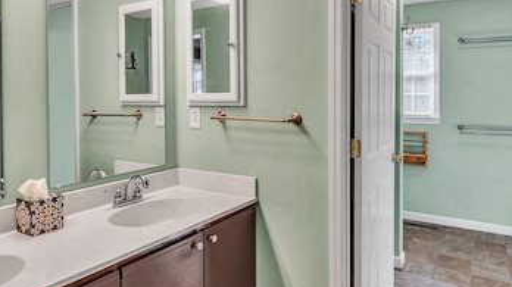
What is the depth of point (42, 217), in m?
1.42
